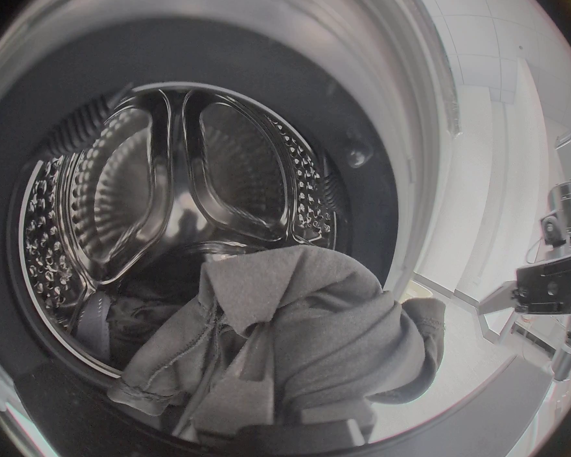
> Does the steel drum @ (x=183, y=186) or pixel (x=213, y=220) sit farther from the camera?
pixel (x=213, y=220)
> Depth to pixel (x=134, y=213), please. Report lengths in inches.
8.6in
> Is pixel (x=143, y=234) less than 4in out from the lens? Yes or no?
no
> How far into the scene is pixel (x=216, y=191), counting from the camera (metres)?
0.291m
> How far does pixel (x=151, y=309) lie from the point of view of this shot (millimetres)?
214mm
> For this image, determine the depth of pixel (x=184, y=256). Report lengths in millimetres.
293mm
